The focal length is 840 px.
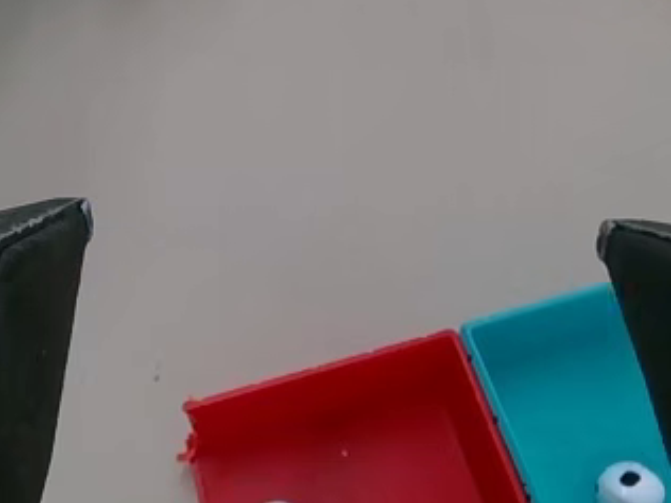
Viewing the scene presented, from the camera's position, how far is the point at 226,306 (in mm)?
252

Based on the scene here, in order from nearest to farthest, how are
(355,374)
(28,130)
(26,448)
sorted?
(26,448)
(355,374)
(28,130)

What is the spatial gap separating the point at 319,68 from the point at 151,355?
0.120 metres

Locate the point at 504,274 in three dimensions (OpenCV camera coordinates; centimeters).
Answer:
(5.0, 0.7, 25.7)

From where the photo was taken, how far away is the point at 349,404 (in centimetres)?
22.7

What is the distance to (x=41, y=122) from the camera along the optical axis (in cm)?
28.8

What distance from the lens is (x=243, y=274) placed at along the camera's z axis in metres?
0.258

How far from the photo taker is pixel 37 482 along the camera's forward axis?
0.082m

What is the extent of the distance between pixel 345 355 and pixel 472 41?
131 millimetres

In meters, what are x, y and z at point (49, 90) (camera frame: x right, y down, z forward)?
(-0.103, -0.058, 0.295)

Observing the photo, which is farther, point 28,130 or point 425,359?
point 28,130

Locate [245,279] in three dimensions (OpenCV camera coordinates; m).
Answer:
(-0.028, 0.008, 0.257)

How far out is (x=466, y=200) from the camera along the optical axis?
0.271 m

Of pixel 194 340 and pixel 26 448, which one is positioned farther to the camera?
pixel 194 340

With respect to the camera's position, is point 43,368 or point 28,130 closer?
point 43,368

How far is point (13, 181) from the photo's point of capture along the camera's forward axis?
27.6cm

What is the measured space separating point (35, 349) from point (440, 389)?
6.42 inches

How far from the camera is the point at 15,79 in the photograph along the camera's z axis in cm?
29.8

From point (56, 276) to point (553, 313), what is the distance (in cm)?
16.4

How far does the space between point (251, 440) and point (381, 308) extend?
0.054 metres

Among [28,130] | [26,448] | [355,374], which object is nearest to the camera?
[26,448]

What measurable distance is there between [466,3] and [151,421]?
19.0cm

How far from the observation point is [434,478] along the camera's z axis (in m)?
0.224
